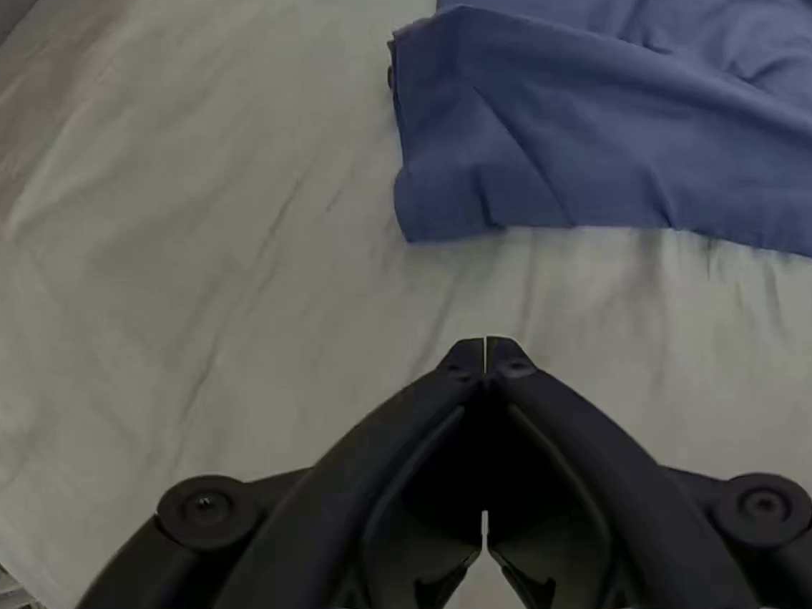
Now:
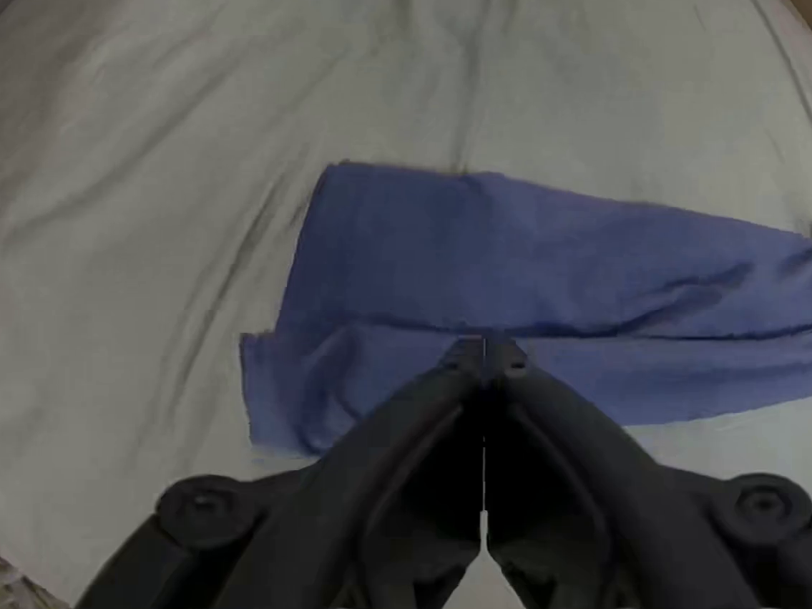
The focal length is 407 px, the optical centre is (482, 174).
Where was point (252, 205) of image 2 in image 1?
[281, 180]
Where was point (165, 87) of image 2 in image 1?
[191, 57]
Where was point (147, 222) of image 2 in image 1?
[161, 204]
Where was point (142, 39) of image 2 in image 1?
[169, 12]
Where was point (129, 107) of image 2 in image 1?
[152, 81]
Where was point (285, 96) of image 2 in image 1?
[323, 58]
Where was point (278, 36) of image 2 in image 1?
out of view
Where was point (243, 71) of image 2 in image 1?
[277, 34]
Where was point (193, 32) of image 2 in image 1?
[224, 0]
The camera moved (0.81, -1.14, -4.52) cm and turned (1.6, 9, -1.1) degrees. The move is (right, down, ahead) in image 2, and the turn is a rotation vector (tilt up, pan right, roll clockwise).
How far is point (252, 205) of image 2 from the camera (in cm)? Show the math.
In image 1: (281, 180)
Lens distortion: too large to triangulate
Depth ≈ 20.4 cm
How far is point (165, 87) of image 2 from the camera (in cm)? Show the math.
In image 1: (191, 57)
Lens distortion: too large to triangulate
Depth ≈ 22.3 cm
